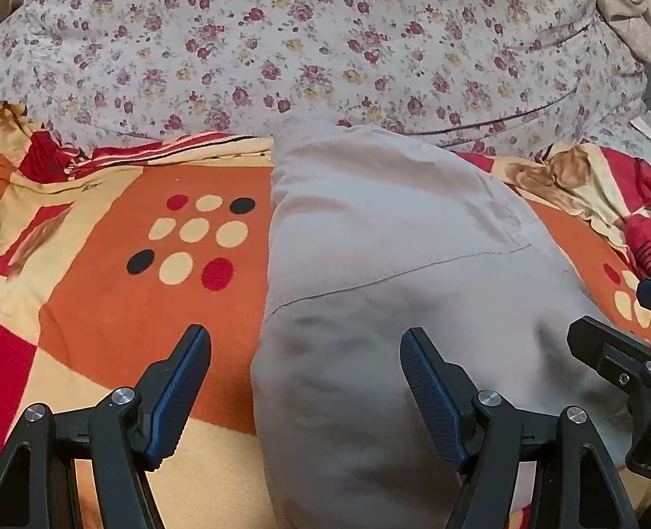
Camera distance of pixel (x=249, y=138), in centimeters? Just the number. 44.5
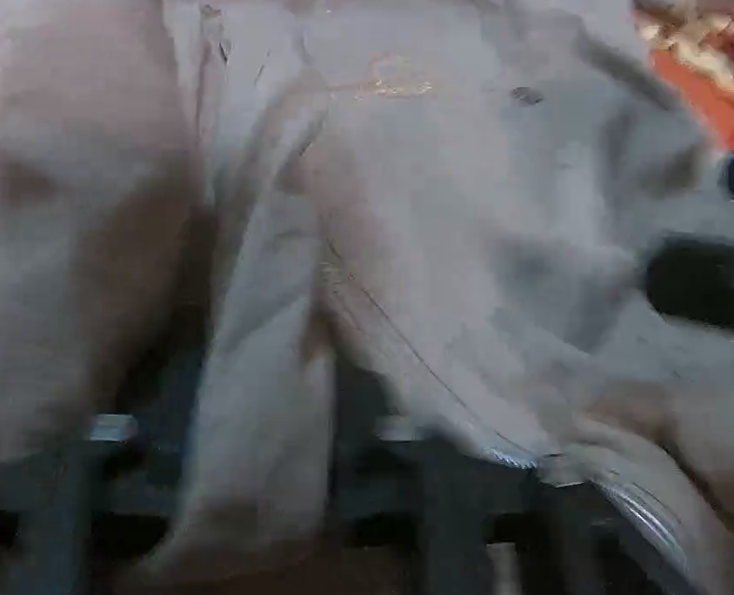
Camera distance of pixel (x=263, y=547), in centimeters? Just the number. 8.9
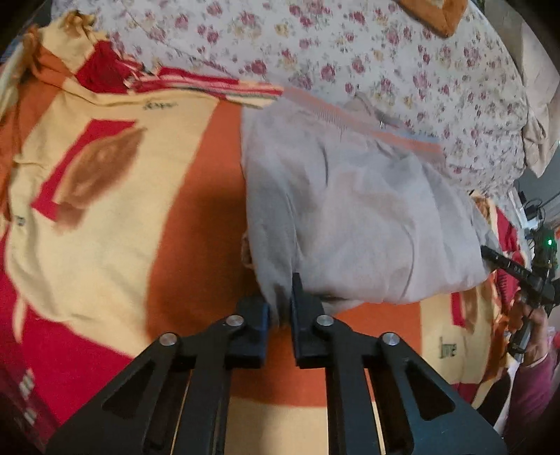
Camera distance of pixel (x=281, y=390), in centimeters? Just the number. 11.8
